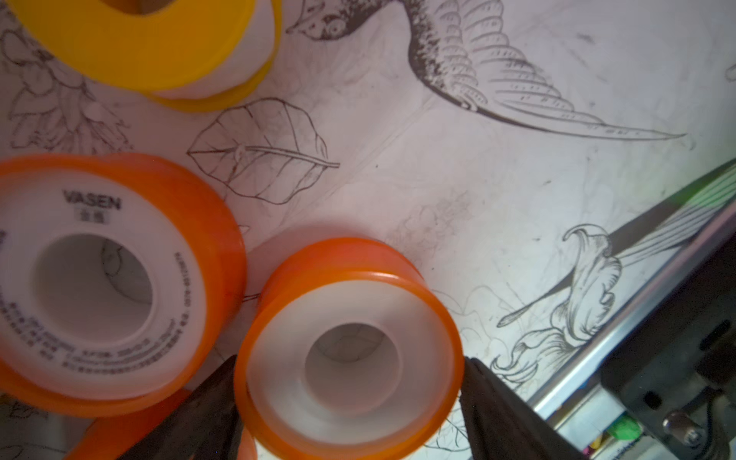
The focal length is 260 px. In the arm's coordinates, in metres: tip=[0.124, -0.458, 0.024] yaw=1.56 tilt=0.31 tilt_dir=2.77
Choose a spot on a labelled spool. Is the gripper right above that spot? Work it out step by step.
Labelled spool: pixel (95, 279)
Where the gripper would land: (353, 350)
Offset right in the picture ≈ -0.089 m
Offset up in the picture ≈ 0.034 m
Picture right, in the arm's axes = (cos(yaw), sin(yaw)) = (cos(1.56), sin(1.56)) = (0.011, 1.000)
Picture up, in the arm's axes = (-sin(yaw), cos(yaw)) = (-1.000, 0.011)
Move = offset right * picture right + offset up * picture up = -0.089 * (0.011, 1.000) + 0.034 * (-1.000, 0.011) = (-0.035, -0.089) m
New position = tip + move = (0.124, -0.458) + (-0.035, -0.089) = (0.089, -0.547) m
Length of the move = sqrt((-0.035)^2 + (-0.089)^2) = 0.096 m
Lined up (within 0.02 m)? 0.096 >= 0.02, so no
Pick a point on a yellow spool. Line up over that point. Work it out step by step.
Yellow spool: pixel (139, 48)
Where the gripper would land: (353, 350)
Offset right in the picture ≈ -0.052 m
Offset up in the picture ≈ 0.093 m
Picture right, in the arm's axes = (cos(yaw), sin(yaw)) = (cos(1.56), sin(1.56)) = (0.011, 1.000)
Picture up, in the arm's axes = (-sin(yaw), cos(yaw)) = (-1.000, 0.011)
Move = offset right * picture right + offset up * picture up = -0.052 * (0.011, 1.000) + 0.093 * (-1.000, 0.011) = (-0.094, -0.051) m
New position = tip + move = (0.124, -0.458) + (-0.094, -0.051) = (0.030, -0.509) m
Length of the move = sqrt((-0.094)^2 + (-0.051)^2) = 0.107 m
Lined up already (within 0.02 m)? 0.107 >= 0.02, so no
